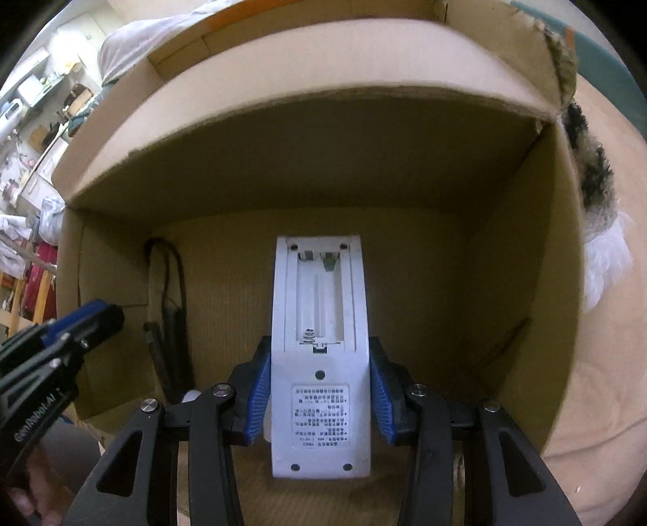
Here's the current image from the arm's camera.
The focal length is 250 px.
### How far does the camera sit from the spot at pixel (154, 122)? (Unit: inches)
3.3 in

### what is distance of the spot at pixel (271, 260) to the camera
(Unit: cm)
16.8 cm

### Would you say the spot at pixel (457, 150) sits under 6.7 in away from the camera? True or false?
True

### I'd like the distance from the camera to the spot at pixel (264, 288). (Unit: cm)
17.0 cm

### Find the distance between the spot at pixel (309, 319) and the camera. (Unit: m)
0.111 m

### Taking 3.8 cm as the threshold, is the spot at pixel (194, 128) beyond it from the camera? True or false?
True

